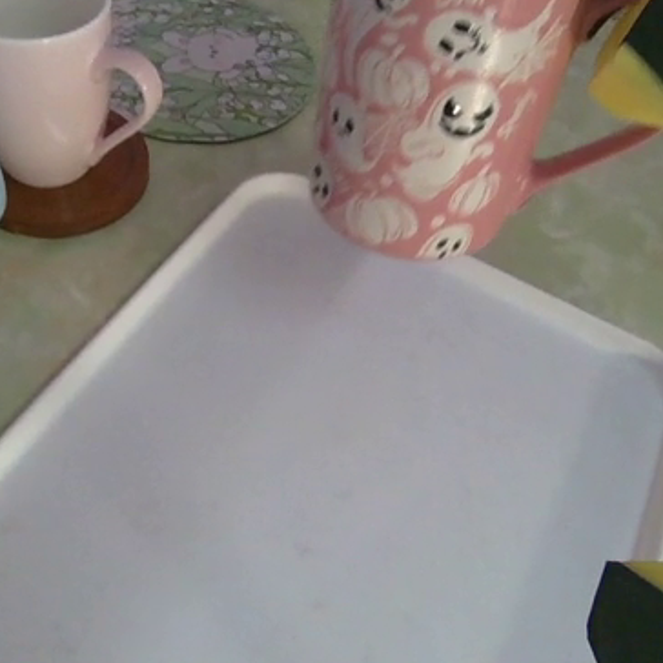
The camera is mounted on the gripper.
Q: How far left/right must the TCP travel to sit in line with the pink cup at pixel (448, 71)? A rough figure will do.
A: right: 6 centimeters
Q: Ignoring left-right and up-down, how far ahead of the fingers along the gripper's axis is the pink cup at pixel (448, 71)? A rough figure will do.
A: 17 centimeters
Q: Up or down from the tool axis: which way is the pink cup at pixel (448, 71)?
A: up
